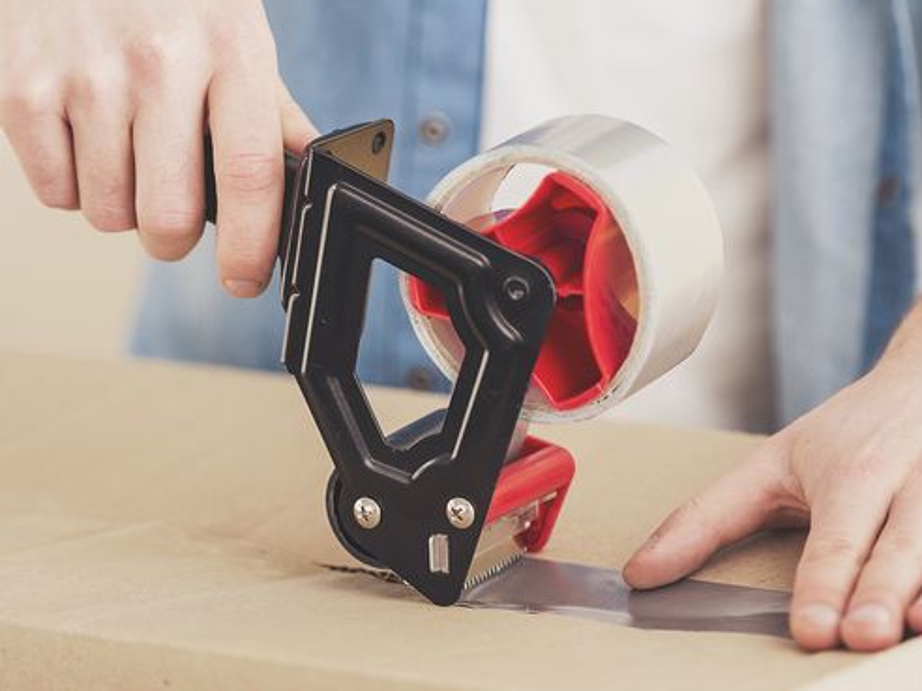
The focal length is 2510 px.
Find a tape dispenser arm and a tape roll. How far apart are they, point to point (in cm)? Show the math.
Tape dispenser arm: at (445, 448), depth ≈ 81.5 cm
Tape roll: at (593, 257), depth ≈ 79.5 cm
Offset in the image plane ≈ 7.8 cm
Depth offset = 81.5 − 79.5 = 2.0 cm
Total distance = √(offset in the image plane² + depth offset²) = √(7.8² + 2.0²) = 8.1 cm
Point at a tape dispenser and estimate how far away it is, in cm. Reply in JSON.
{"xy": [486, 326], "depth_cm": 79.6}
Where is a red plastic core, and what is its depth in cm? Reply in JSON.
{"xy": [578, 285], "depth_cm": 82.2}
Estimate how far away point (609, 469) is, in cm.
98.3
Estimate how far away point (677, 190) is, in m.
0.805
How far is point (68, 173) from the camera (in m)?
0.885
